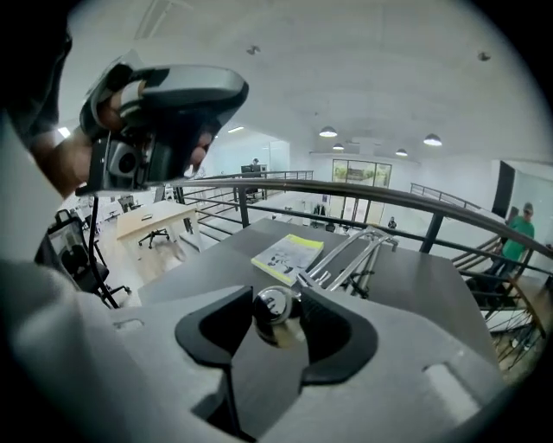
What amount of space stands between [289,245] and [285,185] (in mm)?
452

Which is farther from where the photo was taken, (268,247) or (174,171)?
(268,247)

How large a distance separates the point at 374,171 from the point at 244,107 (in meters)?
6.122

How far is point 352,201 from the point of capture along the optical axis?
6049mm

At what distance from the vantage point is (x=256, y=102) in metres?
2.330

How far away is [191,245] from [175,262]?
382mm

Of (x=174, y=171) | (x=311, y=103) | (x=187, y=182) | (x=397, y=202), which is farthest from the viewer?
(x=311, y=103)

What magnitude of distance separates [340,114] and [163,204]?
5.448 m

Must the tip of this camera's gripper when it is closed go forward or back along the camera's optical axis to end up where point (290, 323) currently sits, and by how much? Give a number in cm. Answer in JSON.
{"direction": "back", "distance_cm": 2.2}

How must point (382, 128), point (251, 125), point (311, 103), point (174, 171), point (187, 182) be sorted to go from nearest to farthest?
point (174, 171)
point (187, 182)
point (251, 125)
point (311, 103)
point (382, 128)

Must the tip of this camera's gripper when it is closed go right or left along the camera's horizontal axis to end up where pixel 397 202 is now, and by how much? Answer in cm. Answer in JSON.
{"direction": "right", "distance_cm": 64.4}

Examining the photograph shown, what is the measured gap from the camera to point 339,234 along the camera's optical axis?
0.667 meters

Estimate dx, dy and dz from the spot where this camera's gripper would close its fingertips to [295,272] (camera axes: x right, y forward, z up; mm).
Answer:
(66, 302, -115)

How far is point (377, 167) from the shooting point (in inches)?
198.08

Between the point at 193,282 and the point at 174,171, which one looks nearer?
the point at 174,171

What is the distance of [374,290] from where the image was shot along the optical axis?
335mm

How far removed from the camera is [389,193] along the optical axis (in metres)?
0.558

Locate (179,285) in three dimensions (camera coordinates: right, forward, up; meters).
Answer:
(-0.336, 0.355, -0.216)

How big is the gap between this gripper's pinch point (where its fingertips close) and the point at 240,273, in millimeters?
368

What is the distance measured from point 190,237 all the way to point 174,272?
1.941 m

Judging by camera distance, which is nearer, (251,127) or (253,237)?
(253,237)

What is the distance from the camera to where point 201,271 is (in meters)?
0.427

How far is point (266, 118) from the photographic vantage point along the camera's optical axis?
2819 millimetres

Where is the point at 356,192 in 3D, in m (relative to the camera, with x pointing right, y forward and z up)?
(0.432, 0.644, 0.161)

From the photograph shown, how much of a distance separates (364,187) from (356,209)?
6419mm

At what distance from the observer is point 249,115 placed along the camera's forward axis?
2.387 m

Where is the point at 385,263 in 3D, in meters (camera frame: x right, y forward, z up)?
(0.451, 0.438, -0.174)
